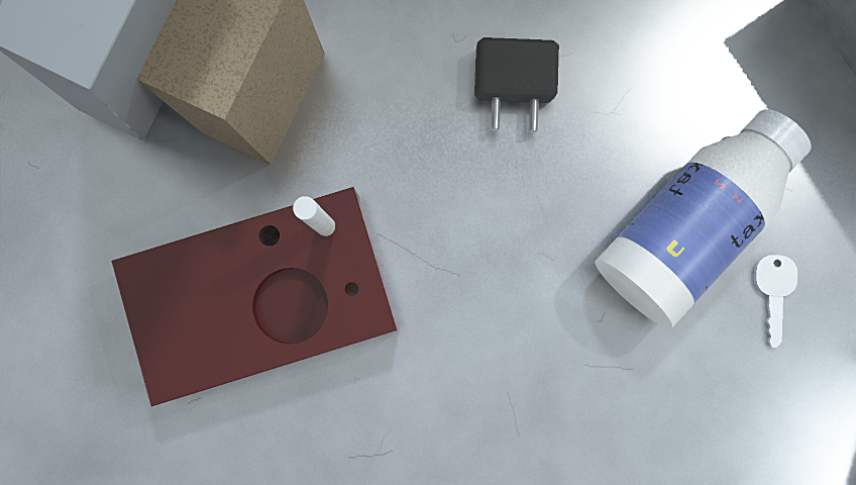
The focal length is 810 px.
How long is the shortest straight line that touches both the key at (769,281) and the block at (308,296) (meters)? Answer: 0.18 m.
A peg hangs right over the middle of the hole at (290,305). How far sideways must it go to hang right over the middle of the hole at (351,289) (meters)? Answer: 0.03 m.
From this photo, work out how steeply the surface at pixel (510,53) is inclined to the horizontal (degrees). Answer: 0°.
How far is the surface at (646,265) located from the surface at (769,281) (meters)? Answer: 0.08 m.
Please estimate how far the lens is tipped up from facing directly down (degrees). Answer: 5°.
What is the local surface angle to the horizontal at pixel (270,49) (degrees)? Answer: 90°.
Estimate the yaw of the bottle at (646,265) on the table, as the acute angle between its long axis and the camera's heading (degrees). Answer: 45°.
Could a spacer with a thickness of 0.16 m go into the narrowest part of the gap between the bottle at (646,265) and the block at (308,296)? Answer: No.
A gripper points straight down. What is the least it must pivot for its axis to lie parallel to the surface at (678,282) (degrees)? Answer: 70°.
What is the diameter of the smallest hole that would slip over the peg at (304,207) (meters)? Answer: 0.01 m.
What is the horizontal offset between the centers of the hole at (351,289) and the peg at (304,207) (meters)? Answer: 0.03 m.
